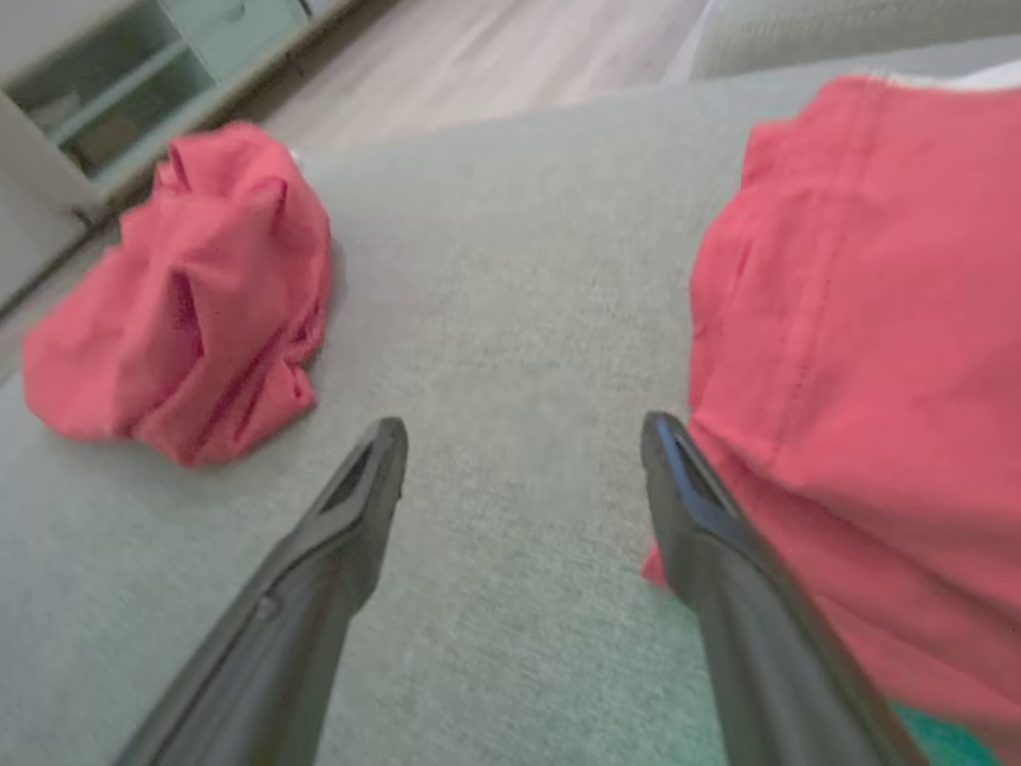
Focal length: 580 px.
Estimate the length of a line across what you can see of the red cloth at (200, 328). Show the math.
Real span ~ 13.8 cm
Opposite edges: (119, 438), (307, 185)
Span in the image = sqrt((307 - 119)**2 + (438 - 185)**2) = 315 px
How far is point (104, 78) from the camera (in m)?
1.712
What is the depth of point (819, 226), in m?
0.135
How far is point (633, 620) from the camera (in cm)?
13.9
